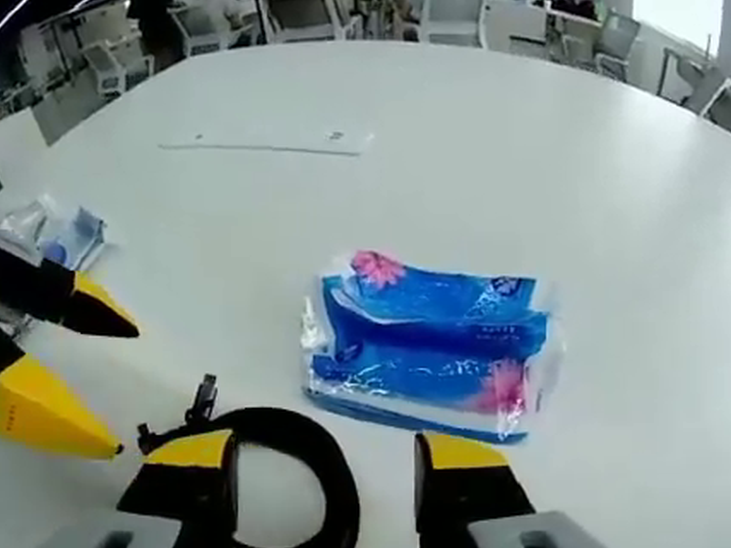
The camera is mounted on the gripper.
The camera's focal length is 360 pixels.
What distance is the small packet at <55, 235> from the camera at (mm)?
300 mm.
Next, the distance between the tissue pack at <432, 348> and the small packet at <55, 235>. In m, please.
0.411 m.
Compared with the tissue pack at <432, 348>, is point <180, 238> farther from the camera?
Yes.
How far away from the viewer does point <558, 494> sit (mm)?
147 mm.
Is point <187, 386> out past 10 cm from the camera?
Yes.
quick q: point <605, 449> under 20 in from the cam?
Yes.
